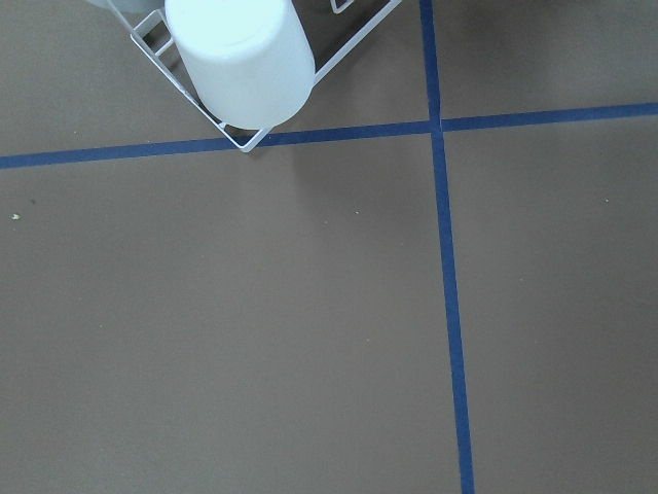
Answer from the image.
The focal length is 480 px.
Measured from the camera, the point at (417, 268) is thirty-seven centimetres away.
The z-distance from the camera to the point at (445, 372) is thirty-seven centimetres.
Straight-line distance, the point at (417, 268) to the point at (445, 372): eight centimetres.
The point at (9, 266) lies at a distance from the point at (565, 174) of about forty-five centimetres.
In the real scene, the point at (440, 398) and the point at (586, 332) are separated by twelve centimetres, point to point.
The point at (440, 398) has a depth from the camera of thirty-seven centimetres.
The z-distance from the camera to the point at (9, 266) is thirty-eight centimetres.
